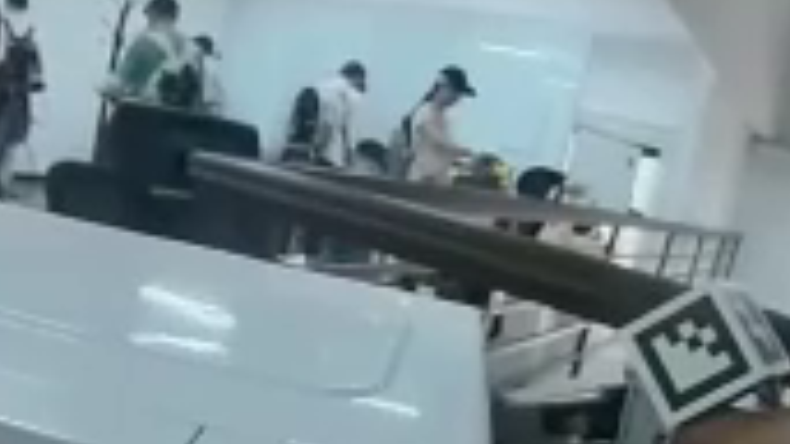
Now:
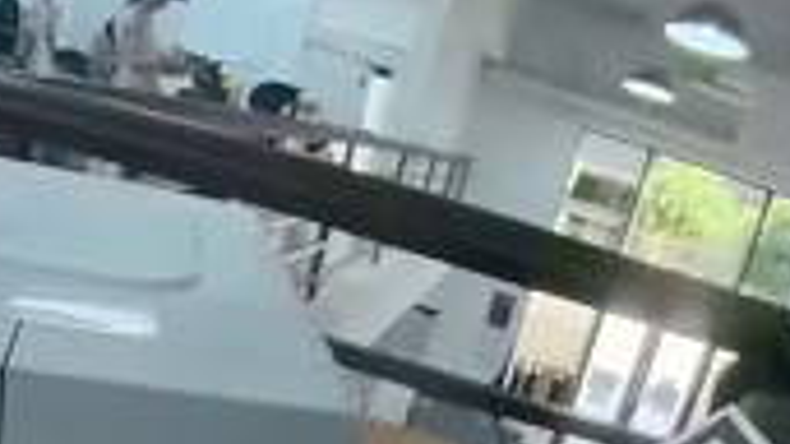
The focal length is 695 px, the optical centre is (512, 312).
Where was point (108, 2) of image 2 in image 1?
[403, 99]
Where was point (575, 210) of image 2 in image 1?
out of view
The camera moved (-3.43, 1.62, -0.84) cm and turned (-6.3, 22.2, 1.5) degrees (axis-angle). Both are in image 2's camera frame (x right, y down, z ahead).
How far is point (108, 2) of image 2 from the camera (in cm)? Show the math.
Match in image 1: (403, 99)
Lens distortion: too large to triangulate
Depth ~ 466.2 cm
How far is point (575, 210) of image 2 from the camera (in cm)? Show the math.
Match in image 1: out of view, so can't triangulate
Depth ~ 597.3 cm
